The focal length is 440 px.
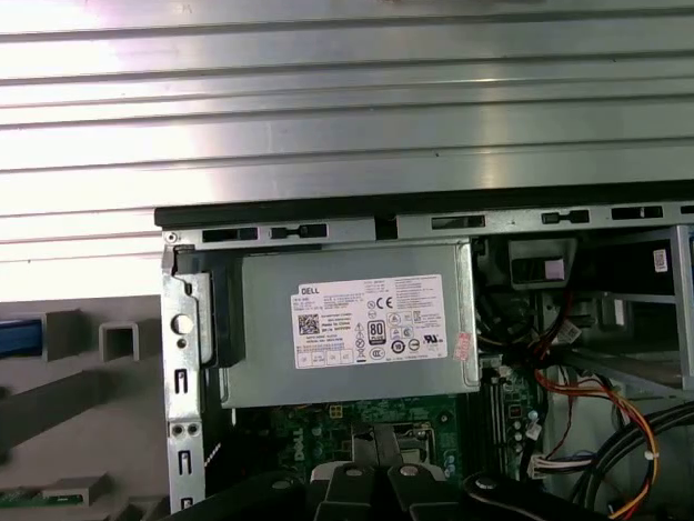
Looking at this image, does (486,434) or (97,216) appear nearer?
(486,434)

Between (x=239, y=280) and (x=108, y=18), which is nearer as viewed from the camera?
(x=239, y=280)

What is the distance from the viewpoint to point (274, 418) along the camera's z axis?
35.4 cm

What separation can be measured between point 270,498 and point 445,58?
1.281 ft

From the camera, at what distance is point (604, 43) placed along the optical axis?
0.396 metres

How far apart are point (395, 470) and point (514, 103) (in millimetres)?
366

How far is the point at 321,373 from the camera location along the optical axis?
0.220 m

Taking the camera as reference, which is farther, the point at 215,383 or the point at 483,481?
the point at 215,383

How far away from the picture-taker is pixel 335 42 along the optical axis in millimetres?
390

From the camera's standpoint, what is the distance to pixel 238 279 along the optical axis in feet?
0.720

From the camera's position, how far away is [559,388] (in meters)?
0.331

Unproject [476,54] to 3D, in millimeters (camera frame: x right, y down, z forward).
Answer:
(116, -184, 393)

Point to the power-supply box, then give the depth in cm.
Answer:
[348,330], 22.2 cm

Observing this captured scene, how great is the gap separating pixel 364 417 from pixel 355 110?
262 mm

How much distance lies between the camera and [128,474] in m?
0.362

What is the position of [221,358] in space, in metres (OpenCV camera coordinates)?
(-0.060, 0.047, 0.209)

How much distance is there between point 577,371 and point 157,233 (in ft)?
1.194

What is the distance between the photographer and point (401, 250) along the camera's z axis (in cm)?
22.3
